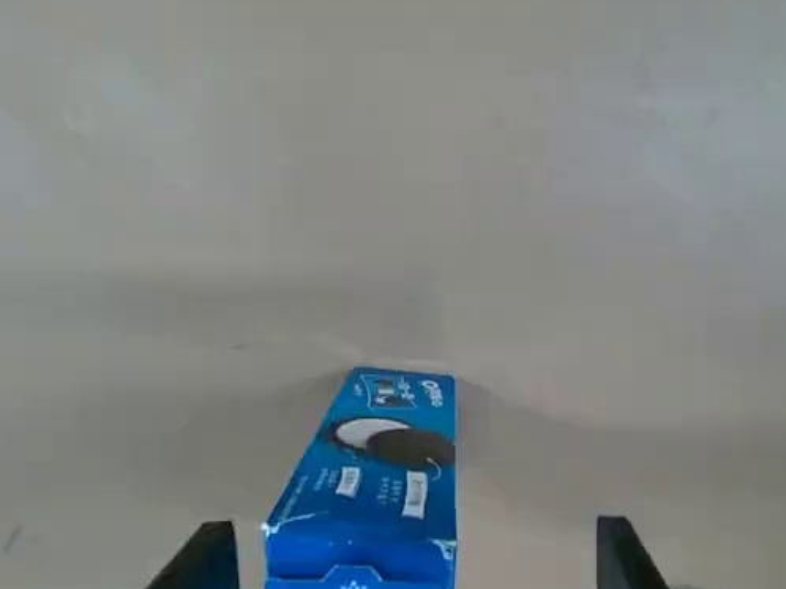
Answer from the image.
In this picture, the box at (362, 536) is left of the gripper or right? left
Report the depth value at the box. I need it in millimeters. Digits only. 188
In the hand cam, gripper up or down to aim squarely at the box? down
